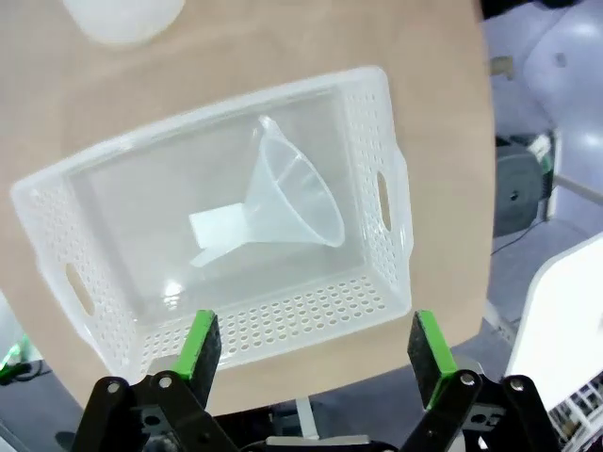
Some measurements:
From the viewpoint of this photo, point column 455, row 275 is 392 mm away.
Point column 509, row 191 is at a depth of 916 mm.
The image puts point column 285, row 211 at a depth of 318 mm.
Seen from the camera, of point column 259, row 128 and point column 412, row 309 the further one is point column 412, row 309.
